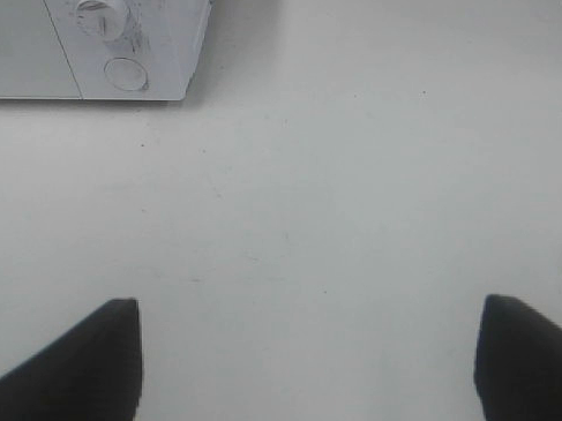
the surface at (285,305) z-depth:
0.402 m.
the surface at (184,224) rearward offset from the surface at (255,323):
0.059 m.
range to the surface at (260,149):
0.504 m.
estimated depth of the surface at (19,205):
0.475 m.
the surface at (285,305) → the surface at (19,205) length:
0.235 m.
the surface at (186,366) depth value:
0.378 m.
